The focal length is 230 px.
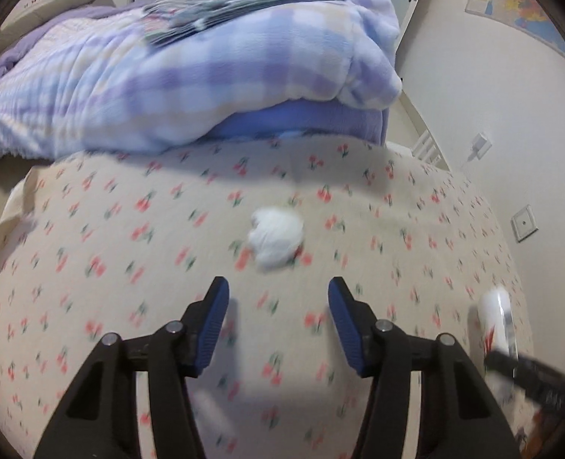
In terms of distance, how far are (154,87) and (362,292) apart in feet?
0.71

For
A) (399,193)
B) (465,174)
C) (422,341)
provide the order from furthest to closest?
(465,174) > (399,193) > (422,341)

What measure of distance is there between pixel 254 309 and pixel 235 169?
0.12 metres

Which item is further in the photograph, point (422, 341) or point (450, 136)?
point (450, 136)

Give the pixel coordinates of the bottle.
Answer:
[497,319]

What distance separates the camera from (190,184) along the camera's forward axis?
0.579 feet

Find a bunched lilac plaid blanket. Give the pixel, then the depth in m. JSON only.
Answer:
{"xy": [176, 85], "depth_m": 0.126}

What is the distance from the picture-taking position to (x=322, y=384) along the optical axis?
119 mm

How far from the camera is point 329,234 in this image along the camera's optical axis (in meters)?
0.18

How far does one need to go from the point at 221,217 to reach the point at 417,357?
0.15m

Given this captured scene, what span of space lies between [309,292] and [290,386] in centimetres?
6.5

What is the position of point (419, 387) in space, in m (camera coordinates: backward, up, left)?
(-0.123, -0.124, -0.108)

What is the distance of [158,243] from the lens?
0.479 feet

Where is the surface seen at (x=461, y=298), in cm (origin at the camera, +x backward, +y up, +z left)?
(-17.5, -7.2, -18.6)

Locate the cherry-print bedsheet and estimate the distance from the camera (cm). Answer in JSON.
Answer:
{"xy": [101, 289], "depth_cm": 11.9}

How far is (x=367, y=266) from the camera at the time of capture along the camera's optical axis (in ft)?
0.56

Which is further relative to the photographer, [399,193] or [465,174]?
[465,174]

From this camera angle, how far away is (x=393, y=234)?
0.19 meters

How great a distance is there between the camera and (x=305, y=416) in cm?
10.6

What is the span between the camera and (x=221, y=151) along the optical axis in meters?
0.20

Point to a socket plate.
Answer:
(525, 224)

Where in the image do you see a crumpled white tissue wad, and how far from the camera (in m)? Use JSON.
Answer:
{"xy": [276, 235], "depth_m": 0.148}
